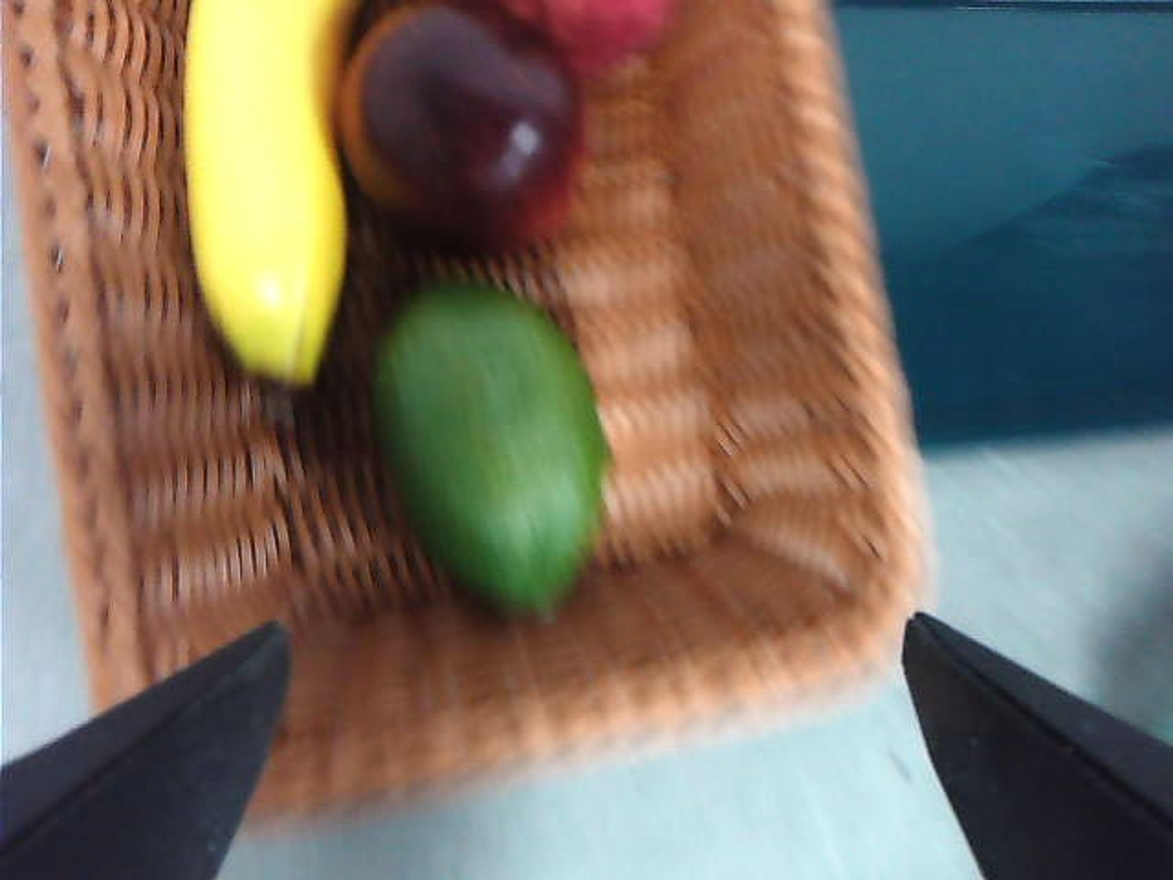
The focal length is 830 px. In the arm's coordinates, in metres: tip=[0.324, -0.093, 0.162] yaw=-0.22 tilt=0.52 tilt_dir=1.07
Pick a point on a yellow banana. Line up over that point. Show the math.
Yellow banana: at (266, 206)
Going straight down, the gripper lands at: (548, 606)
Error right in the picture ≈ -0.072 m
Error up in the picture ≈ 0.100 m
Picture right, in the arm's axes = (cos(yaw), sin(yaw)) = (cos(-0.22), sin(-0.22)) = (0.976, -0.218)
Picture up, in the arm's axes = (-sin(yaw), cos(yaw)) = (0.218, 0.976)
Move = error right × picture right + error up × picture up = -0.072 × (0.976, -0.218) + 0.100 × (0.218, 0.976) = (-0.048, 0.113) m
Target = tip + move = (0.324, -0.093) + (-0.048, 0.113) = (0.276, 0.020) m
Distance to move = √((-0.048)² + 0.113²) = 0.123 m
Lined up already (within 0.02 m)? 0.123 ≥ 0.02, so no
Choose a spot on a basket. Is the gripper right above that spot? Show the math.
Basket: at (710, 279)
Going straight down, the gripper lands at: (548, 606)
Error right in the picture ≈ 0.050 m
Error up in the picture ≈ 0.096 m
Picture right, in the arm's axes = (cos(yaw), sin(yaw)) = (cos(-0.22), sin(-0.22)) = (0.976, -0.218)
Picture up, in the arm's axes = (-sin(yaw), cos(yaw)) = (0.218, 0.976)
Move = error right × picture right + error up × picture up = 0.050 × (0.976, -0.218) + 0.096 × (0.218, 0.976) = (0.070, 0.083) m
Target = tip + move = (0.324, -0.093) + (0.070, 0.083) = (0.394, -0.010) m
Distance to move = √(0.070² + 0.083²) = 0.109 m
Lined up (within 0.02 m)? 0.109 ≥ 0.02, so no
